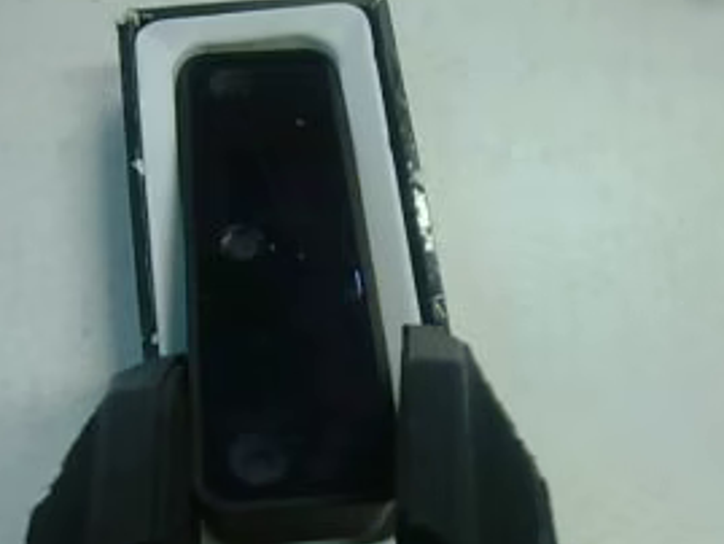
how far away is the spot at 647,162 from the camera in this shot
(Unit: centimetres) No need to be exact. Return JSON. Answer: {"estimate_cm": 18}
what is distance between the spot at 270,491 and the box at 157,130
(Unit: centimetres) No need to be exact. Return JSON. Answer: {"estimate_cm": 7}
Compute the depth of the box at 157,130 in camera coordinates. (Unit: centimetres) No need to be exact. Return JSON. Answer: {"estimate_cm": 14}
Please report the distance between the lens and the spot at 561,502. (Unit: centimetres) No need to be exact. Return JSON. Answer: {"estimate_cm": 15}
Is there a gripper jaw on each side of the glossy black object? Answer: Yes, one on each side.
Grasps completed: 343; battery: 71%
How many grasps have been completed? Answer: 343 grasps
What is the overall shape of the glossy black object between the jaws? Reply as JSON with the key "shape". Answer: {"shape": "rounded rectangle"}
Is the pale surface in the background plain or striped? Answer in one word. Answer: Plain
